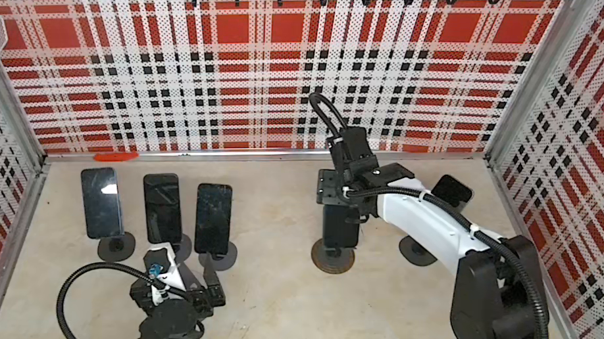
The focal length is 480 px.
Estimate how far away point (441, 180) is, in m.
0.964
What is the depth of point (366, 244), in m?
1.065
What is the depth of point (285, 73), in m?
1.108
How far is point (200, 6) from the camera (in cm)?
96.8
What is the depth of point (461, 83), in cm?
111.7
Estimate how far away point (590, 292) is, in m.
0.935
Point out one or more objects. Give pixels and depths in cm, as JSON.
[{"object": "black phone", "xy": [95, 183], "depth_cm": 99.2}, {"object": "stand", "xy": [112, 248], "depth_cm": 105.2}]
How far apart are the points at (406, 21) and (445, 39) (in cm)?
10.5
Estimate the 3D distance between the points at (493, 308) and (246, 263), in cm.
56.6
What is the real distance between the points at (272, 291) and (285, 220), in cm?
19.0
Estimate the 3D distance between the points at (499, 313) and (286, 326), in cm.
46.0
